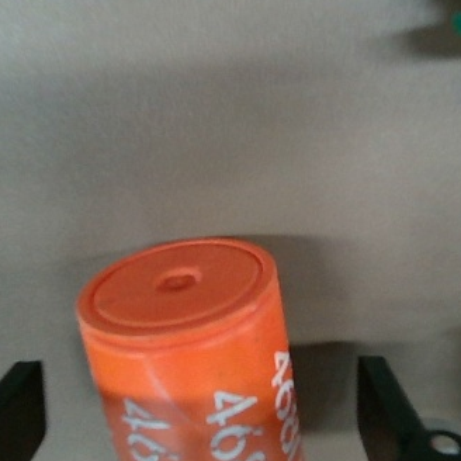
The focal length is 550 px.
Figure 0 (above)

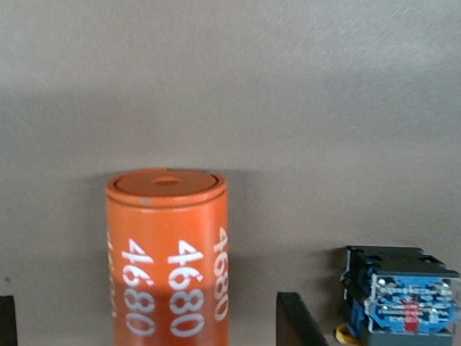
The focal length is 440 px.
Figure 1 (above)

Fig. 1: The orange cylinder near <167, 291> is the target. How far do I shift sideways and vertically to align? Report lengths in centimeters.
0.7 centimeters right and 1.0 centimeters up
